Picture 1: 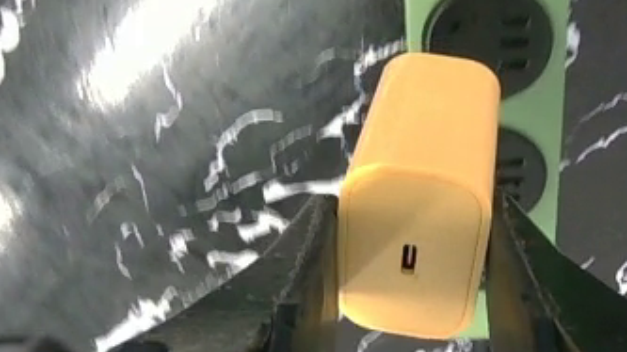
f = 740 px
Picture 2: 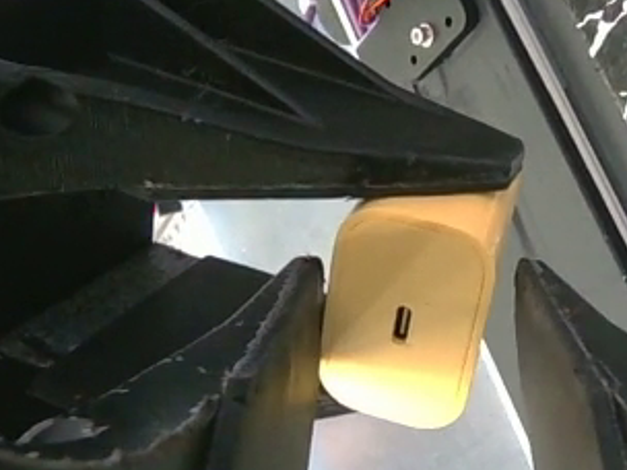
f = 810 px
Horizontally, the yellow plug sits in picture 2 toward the right.
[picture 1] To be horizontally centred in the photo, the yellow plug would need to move left.
